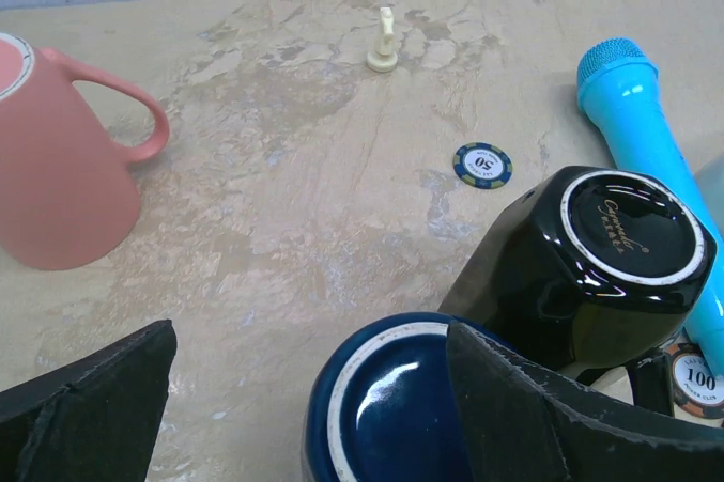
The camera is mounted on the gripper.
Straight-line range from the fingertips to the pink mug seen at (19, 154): 160 mm.
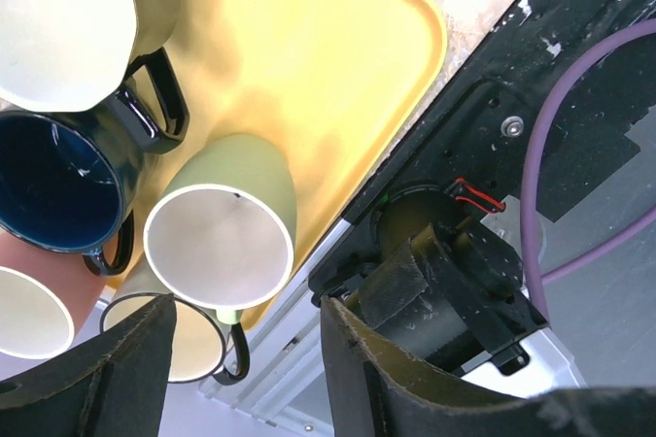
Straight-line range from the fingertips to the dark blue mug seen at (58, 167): 210 mm.
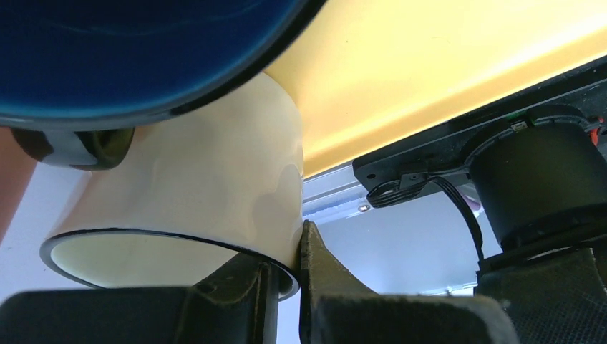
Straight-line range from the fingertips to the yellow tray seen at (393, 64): 90 mm.
